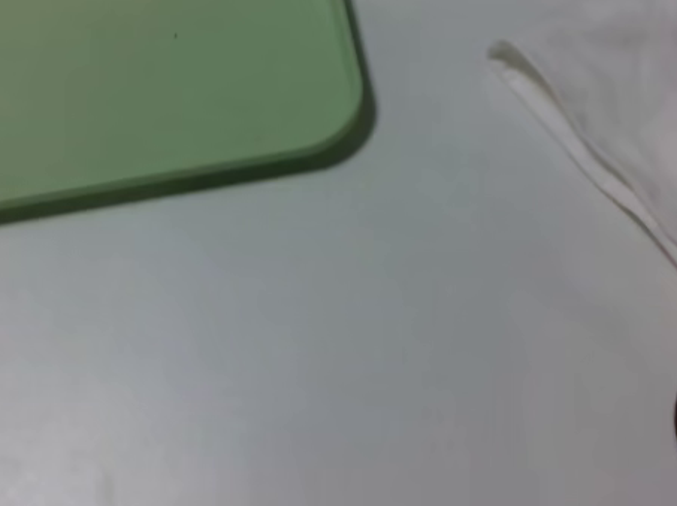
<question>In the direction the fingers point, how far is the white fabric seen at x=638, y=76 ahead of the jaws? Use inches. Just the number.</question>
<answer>10.6</answer>
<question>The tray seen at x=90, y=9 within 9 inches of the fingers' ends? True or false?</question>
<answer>False</answer>
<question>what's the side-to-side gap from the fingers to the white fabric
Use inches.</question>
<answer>5.8 right</answer>
